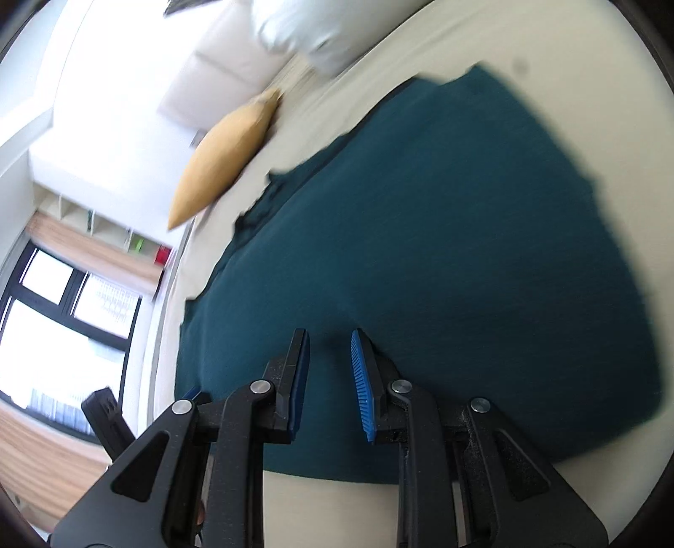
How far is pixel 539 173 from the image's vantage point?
0.083 metres

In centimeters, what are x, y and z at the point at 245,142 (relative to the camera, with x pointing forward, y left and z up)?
(51.9, 19.2, 29.8)

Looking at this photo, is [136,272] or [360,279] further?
[136,272]

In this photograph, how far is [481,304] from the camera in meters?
0.091

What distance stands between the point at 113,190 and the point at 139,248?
699 mm

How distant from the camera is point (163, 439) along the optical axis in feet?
0.177

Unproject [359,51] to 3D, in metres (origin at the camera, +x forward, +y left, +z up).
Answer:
(0.262, -0.042, 0.307)

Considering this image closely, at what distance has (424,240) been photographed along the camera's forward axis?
123mm

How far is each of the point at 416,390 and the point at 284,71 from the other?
1.517 m

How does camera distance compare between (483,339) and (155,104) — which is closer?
(483,339)

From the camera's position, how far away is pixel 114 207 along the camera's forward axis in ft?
5.689

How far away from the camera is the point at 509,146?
98 millimetres

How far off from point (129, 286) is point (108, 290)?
0.280 metres

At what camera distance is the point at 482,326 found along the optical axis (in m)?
0.089

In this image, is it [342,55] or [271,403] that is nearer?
[271,403]

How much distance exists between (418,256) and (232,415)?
0.105 metres

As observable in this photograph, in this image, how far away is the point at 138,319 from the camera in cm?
196.4

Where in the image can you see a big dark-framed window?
(55, 312)
